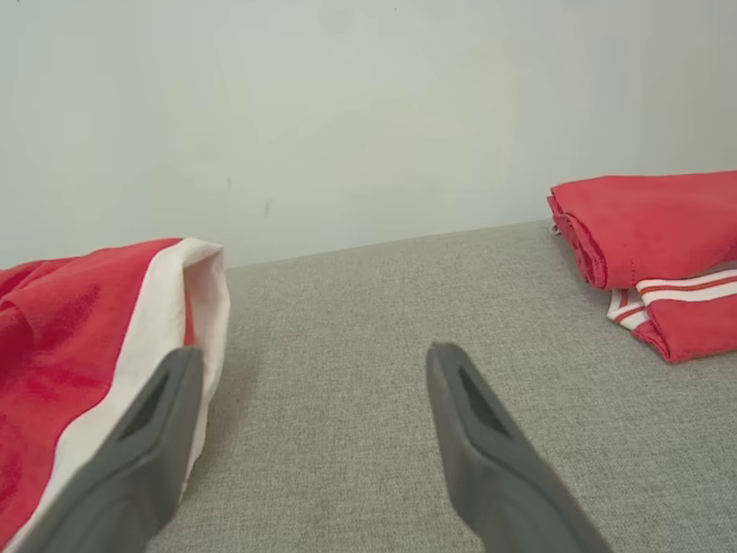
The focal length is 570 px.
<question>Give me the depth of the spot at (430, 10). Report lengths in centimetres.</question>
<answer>57.4</answer>
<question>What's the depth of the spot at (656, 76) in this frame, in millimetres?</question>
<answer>595</answer>
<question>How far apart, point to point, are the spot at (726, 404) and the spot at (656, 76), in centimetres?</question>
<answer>45.2</answer>
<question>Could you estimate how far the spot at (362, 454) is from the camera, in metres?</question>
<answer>0.238</answer>
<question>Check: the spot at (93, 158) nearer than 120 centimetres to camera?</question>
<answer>yes</answer>
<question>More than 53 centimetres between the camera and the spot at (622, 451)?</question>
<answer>no</answer>
